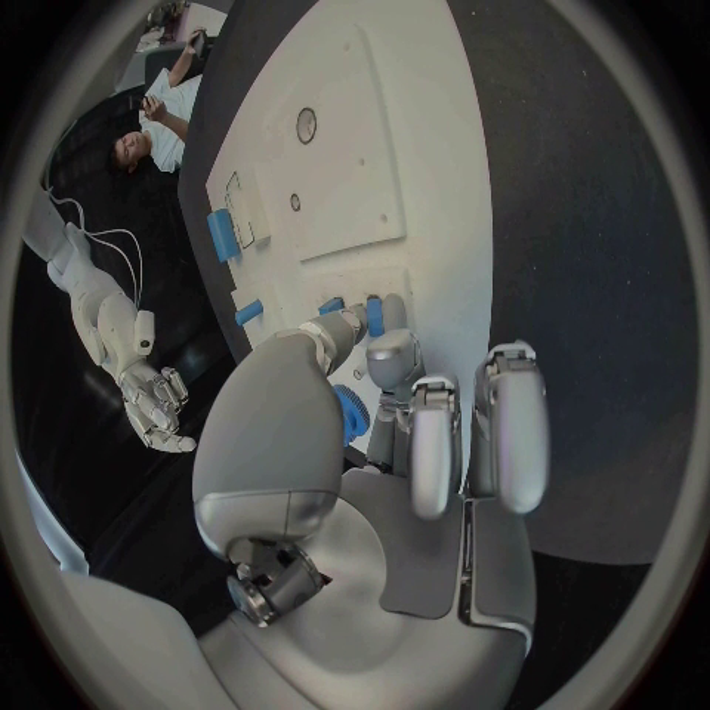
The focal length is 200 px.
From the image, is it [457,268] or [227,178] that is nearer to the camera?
[457,268]

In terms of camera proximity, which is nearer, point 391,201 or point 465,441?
point 391,201

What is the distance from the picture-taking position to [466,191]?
82mm

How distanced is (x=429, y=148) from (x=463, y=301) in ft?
0.24

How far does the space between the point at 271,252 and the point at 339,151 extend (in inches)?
5.26

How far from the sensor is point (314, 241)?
0.492 feet

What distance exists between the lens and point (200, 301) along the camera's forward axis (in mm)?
877

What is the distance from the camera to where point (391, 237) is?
113mm

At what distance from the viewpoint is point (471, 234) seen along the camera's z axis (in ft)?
0.30

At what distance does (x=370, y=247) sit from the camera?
0.434 feet

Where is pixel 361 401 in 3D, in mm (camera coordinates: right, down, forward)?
(3, 41, 222)

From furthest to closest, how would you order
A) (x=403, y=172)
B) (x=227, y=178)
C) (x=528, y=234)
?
(x=227, y=178) → (x=403, y=172) → (x=528, y=234)

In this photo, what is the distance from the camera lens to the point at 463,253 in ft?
0.32

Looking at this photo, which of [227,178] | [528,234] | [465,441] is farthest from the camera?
[227,178]

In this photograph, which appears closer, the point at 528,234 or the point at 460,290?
the point at 528,234

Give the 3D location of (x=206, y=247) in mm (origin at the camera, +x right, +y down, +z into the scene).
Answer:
(-352, -199, 360)

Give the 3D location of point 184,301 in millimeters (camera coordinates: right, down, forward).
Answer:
(-908, -225, 795)

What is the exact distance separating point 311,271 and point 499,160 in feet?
0.53

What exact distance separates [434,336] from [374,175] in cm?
9.2

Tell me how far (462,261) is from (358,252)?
7.3 cm

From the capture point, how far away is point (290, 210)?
0.491 feet

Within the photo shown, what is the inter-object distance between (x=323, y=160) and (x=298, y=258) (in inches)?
2.97

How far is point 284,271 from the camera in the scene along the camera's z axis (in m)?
0.20
